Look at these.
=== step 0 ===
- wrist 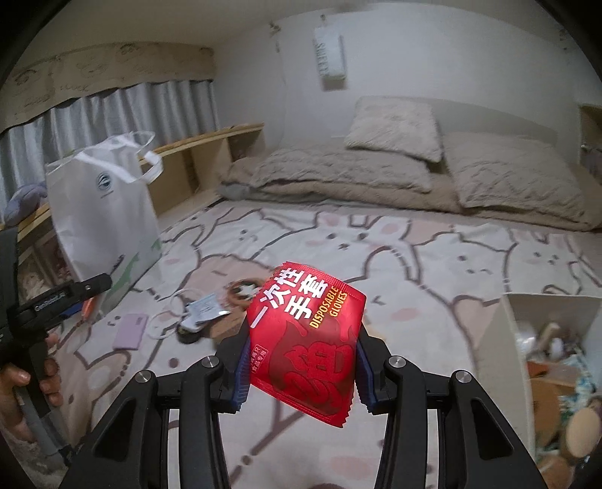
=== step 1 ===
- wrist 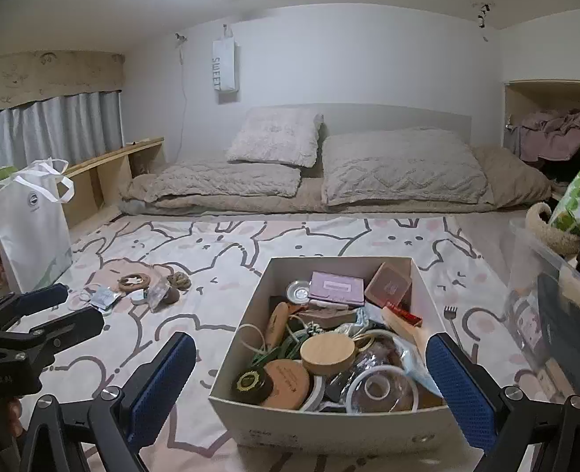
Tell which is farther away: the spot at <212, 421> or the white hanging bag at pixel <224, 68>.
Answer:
The white hanging bag at pixel <224, 68>
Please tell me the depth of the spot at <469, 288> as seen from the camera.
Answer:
Approx. 50.3 cm
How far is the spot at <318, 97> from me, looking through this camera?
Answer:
Approx. 124.2 cm
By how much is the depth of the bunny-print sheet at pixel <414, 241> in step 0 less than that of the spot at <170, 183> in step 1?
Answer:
54.5 cm
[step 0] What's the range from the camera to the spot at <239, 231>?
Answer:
Approx. 69.1 cm
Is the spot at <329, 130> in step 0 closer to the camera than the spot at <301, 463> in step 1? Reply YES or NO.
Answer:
NO
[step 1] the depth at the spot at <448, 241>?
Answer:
Approx. 69.0 cm
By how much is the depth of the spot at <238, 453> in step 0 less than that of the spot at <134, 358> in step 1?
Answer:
21.6 cm
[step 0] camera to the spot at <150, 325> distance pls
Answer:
Approx. 38.3 cm
